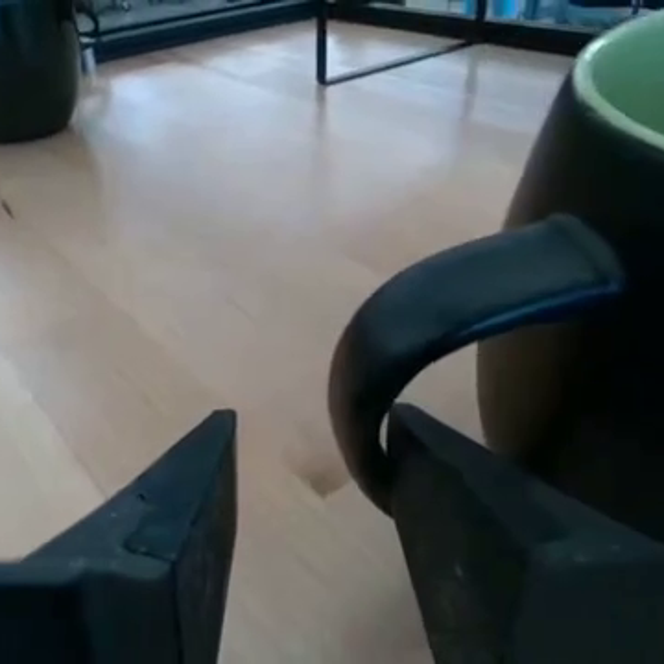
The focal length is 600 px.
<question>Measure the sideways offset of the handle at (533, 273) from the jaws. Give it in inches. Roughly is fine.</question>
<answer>1 to the right</answer>
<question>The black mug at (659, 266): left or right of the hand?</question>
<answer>right</answer>
